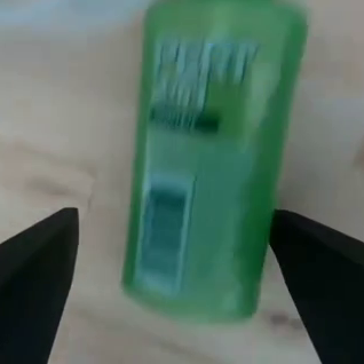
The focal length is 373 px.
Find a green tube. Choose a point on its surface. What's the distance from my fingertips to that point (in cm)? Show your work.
Where the fingertips would meet: at (179, 223), depth ≈ 10.9 cm
Green tube: at (216, 158), depth ≈ 8.1 cm
Ahead = object depth - fingertip depth = 8.1 - 10.9 = -2.8 cm
Right of the fingertips ≈ 0.6 cm
Down from the fingertips ≈ -1.9 cm
Straight-line distance = √(ahead² + right² + down²) = √((-2.8)² + 0.6² + (-1.9)²) = 3.4 cm
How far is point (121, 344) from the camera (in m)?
0.13
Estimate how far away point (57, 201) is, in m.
0.12
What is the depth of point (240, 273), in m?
0.09
